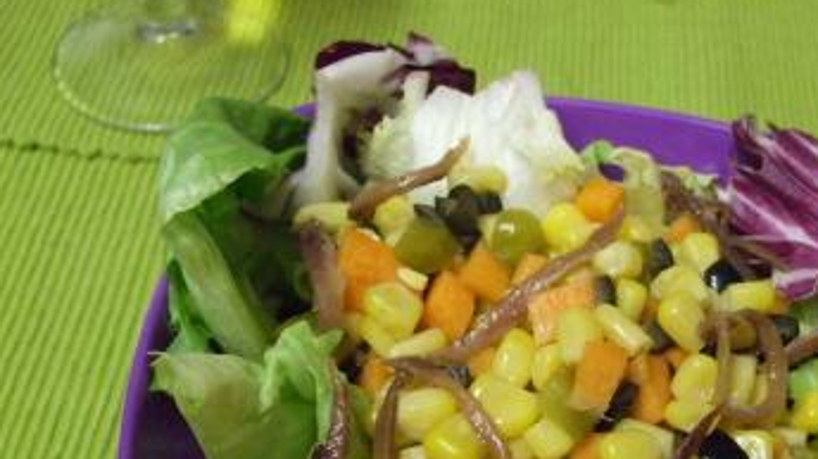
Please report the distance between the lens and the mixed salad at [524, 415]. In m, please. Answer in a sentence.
In camera coordinates, the mixed salad at [524, 415] has a depth of 0.370 metres.
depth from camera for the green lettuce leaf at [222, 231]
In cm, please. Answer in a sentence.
The distance from the camera to the green lettuce leaf at [222, 231] is 38.8 centimetres.
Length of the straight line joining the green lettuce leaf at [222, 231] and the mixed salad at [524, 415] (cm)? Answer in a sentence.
From the green lettuce leaf at [222, 231] to the mixed salad at [524, 415] it is 8.8 centimetres.
